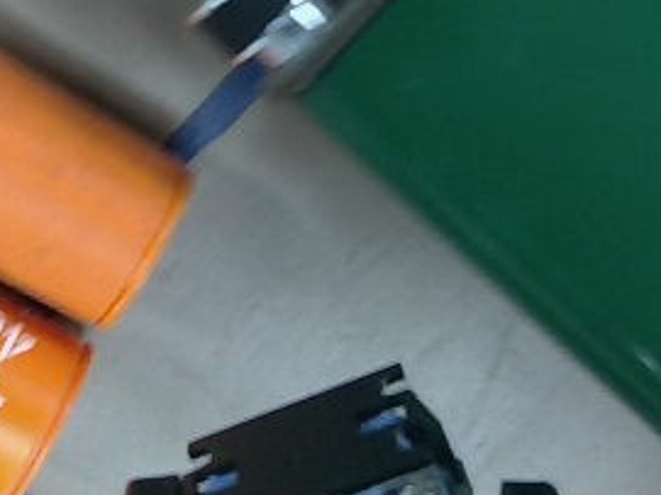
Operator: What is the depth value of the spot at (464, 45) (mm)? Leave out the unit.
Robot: 229
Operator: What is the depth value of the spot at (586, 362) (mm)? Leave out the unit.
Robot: 256
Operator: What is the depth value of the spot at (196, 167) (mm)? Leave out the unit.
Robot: 309
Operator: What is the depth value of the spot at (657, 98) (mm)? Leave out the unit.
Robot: 237
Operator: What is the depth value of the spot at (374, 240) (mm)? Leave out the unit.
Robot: 321
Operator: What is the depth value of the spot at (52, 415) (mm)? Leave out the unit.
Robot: 284
